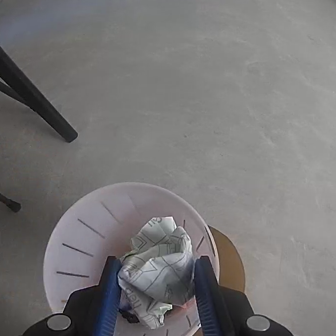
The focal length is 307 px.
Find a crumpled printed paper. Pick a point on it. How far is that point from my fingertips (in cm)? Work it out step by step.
Where the fingertips would meet: at (158, 274), depth ≈ 12.9 cm
Crumpled printed paper: at (151, 259), depth ≈ 11.0 cm
Ahead = object depth - fingertip depth = 11.0 - 12.9 = -1.9 cm
Right of the fingertips ≈ -0.3 cm
Down from the fingertips ≈ -1.1 cm
Straight-line distance = √(ahead² + right² + down²) = √((-1.9)² + (-0.3)² + (-1.1)²) = 2.2 cm
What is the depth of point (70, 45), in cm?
133.3
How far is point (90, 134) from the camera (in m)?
1.12
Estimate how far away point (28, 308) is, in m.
0.92
